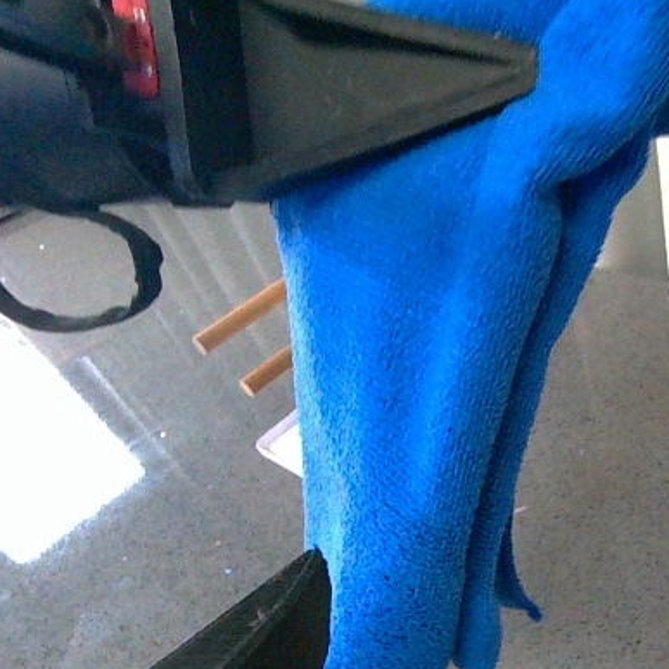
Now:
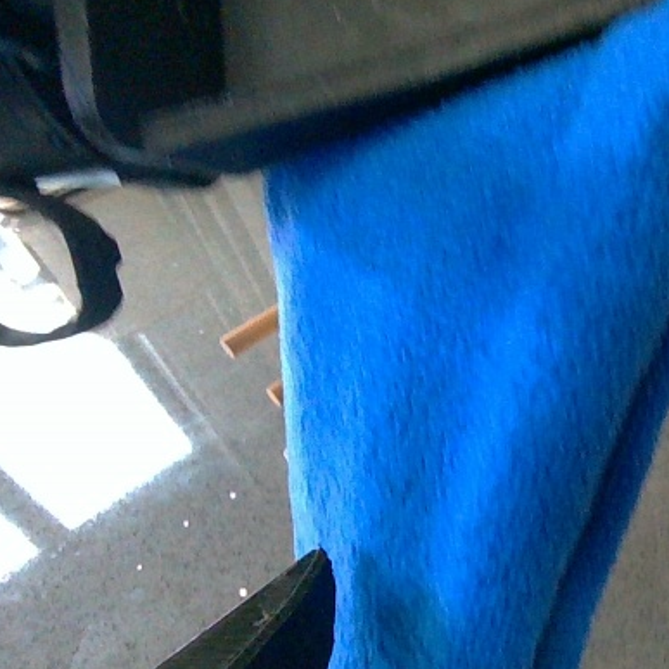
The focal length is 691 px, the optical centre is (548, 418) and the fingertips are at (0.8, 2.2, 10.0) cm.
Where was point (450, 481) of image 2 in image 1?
[420, 393]
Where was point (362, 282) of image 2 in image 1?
[353, 272]
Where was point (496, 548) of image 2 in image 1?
[453, 428]
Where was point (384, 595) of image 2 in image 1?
[383, 468]
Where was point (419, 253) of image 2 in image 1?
[391, 252]
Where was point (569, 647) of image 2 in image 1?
[501, 501]
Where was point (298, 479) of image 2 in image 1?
[312, 408]
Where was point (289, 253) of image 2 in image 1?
[299, 252]
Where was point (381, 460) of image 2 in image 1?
[375, 385]
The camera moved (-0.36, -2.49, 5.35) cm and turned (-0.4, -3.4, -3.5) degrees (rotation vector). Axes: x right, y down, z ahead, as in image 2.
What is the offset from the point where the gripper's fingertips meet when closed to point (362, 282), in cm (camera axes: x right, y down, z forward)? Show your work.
In image 1: (353, 272)
Lens distortion: small
With the camera's turn undone = (353, 272) rotated by (0.4, 3.4, 3.5) degrees = (406, 259)
Disparity in x = 406 − 362 = 44 px
Pixels from centre = 406 − 548 = -142 px
Depth = (focal length × move right − pixels from centre × move ahead) / disparity = (691 × (-0.36) − (-142) × 5.35) / 44 = (-248.76 − (-759.7)) / 44 = 510.94 / 44 = 11.6 cm
Right of the camera = (x − centre x) × depth / focal length = (362 − 548) × 11.6 / 691 = -3.1 cm
Down from the camera = (y − centre y) × depth / focal length = (282 − 418) × 11.6 / 691 = -2.3 cm
Offset = (right, down, depth) − fingertips = (-3.1, -2.3, 11.6) − (0.8, 2.2, 10.0) = (-3.9, -4.5, 1.6) cm
Is that point where the fingertips would close? no
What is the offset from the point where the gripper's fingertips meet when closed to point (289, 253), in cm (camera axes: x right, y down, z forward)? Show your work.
In image 1: (299, 252)
Lens distortion: small
With the camera's turn undone = (299, 252) rotated by (0.4, 3.4, 3.5) degrees = (354, 237)
Disparity in x = 354 − 289 = 65 px
Pixels from centre = 354 − 548 = -194 px
Depth = (focal length × move right − pixels from centre × move ahead) / disparity = (691 × (-0.36) − (-194) × 5.35) / 65 = (-248.76 − (-1037.9)) / 65 = 789.14 / 65 = 12.1 cm
Right of the camera = (x − centre x) × depth / focal length = (289 − 548) × 12.1 / 691 = -4.5 cm
Down from the camera = (y − centre y) × depth / focal length = (253 − 418) × 12.1 / 691 = -2.9 cm
Offset = (right, down, depth) − fingertips = (-4.5, -2.9, 12.1) − (0.8, 2.2, 10.0) = (-5.3, -5.1, 2.1) cm
Is that point where the fingertips would close? no
